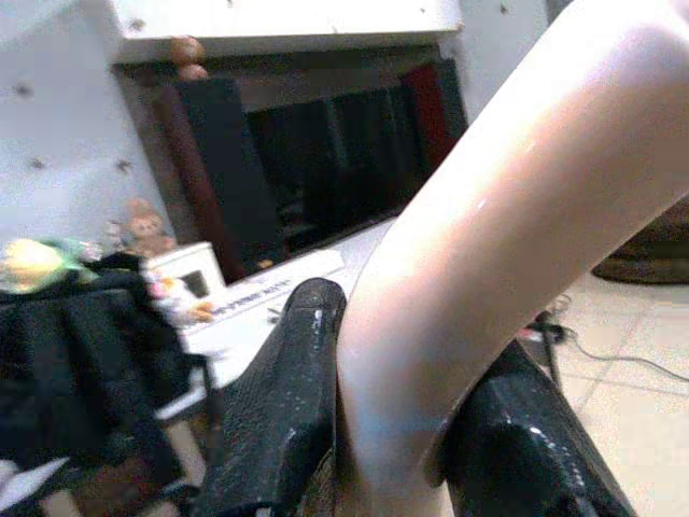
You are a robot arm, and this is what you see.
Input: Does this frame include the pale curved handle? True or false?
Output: true
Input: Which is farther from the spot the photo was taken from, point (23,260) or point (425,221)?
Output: point (23,260)
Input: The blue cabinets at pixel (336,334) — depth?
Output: can't see any blue cabinets
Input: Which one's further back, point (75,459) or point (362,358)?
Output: point (75,459)
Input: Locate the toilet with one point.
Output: can't see any toilet
